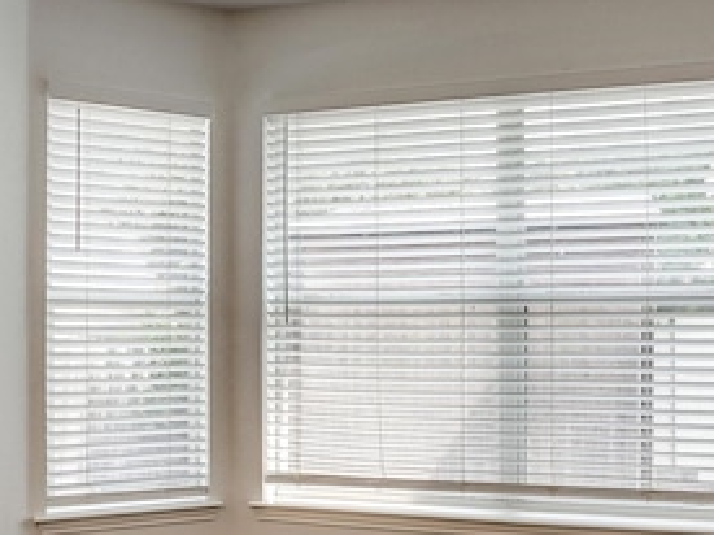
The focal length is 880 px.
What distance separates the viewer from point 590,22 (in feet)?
9.98

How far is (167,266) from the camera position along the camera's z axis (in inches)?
127

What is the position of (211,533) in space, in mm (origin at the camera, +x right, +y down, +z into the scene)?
(-551, 1010, 3249)

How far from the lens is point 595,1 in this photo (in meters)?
3.04

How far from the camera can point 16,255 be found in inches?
116

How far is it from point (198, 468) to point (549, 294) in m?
1.43

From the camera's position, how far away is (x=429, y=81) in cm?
319

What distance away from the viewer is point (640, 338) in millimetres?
2906

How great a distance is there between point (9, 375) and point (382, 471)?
1335 mm

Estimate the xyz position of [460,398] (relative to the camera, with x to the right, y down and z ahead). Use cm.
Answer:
(37, 47, 310)

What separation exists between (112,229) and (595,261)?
1679 mm

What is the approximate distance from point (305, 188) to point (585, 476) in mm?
1441

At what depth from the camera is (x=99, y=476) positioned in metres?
3.07

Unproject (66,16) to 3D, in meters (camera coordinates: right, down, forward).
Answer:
(-1.01, -0.86, 3.15)

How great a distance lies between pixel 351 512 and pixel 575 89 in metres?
1.66

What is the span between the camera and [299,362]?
3284 millimetres

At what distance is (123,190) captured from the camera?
3183mm

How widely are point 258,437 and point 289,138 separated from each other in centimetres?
113
